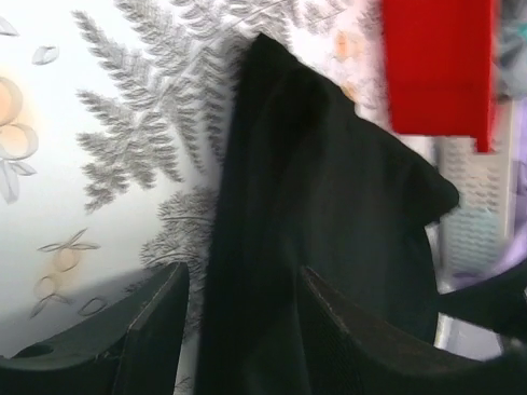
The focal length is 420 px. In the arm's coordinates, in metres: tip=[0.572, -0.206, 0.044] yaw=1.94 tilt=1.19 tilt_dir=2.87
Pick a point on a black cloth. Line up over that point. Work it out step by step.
Black cloth: at (308, 203)
Going straight down, the gripper lands at: (191, 266)
Offset right in the picture ≈ 0.044 m
Offset up in the picture ≈ 0.025 m
Picture right, in the arm's axes = (cos(yaw), sin(yaw)) = (cos(1.94), sin(1.94)) = (-0.361, 0.933)
Picture up, in the arm's axes = (-sin(yaw), cos(yaw)) = (-0.933, -0.361)
Move = offset right × picture right + offset up × picture up = 0.044 × (-0.361, 0.933) + 0.025 × (-0.933, -0.361) = (-0.039, 0.032) m
Goal = tip + move = (0.572, -0.206) + (-0.039, 0.032) = (0.533, -0.174) m
Distance to move = √((-0.039)² + 0.032²) = 0.050 m
Lined up already (within 0.02 m)? 0.050 ≥ 0.02, so no
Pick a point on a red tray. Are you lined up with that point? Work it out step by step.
Red tray: at (438, 0)
Going straight down, the gripper lands at: (191, 266)
Offset right in the picture ≈ 0.206 m
Offset up in the picture ≈ 0.170 m
Picture right, in the arm's axes = (cos(yaw), sin(yaw)) = (cos(1.94), sin(1.94)) = (-0.361, 0.933)
Picture up, in the arm's axes = (-sin(yaw), cos(yaw)) = (-0.933, -0.361)
Move = offset right × picture right + offset up × picture up = 0.206 × (-0.361, 0.933) + 0.170 × (-0.933, -0.361) = (-0.233, 0.131) m
Goal = tip + move = (0.572, -0.206) + (-0.233, 0.131) = (0.339, -0.075) m
Distance to move = √((-0.233)² + 0.131²) = 0.267 m
Lined up (within 0.02 m)? 0.267 ≥ 0.02, so no
